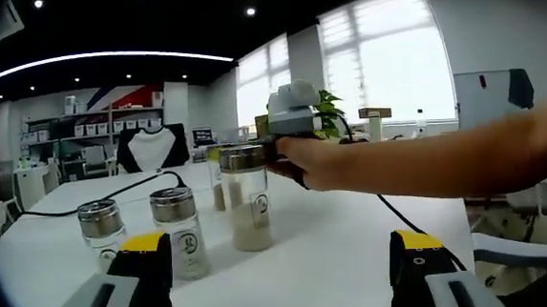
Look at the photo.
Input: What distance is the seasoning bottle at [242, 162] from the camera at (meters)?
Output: About 0.208 m
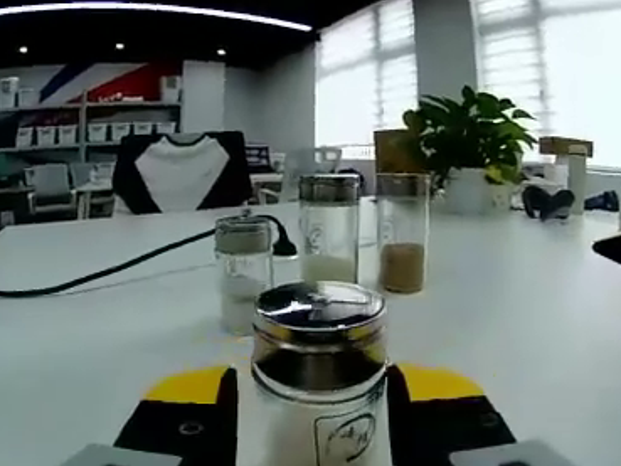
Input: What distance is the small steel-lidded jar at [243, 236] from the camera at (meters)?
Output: About 0.257 m
